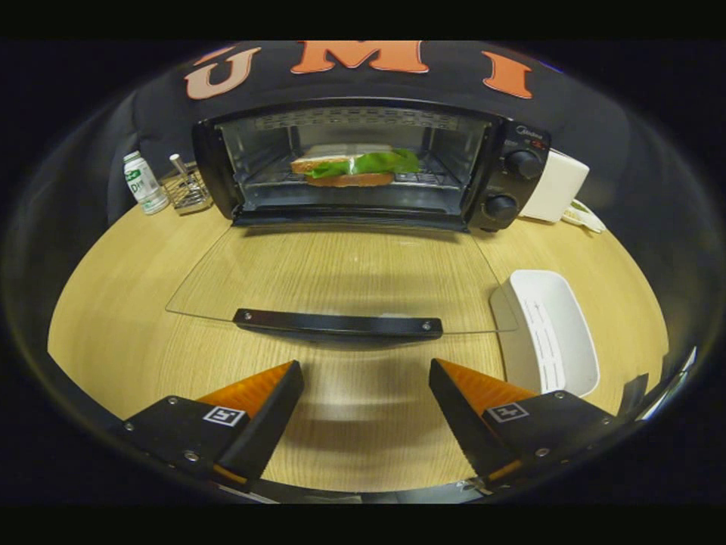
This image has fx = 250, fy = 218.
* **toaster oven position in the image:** 366,163
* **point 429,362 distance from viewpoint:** 194 millimetres
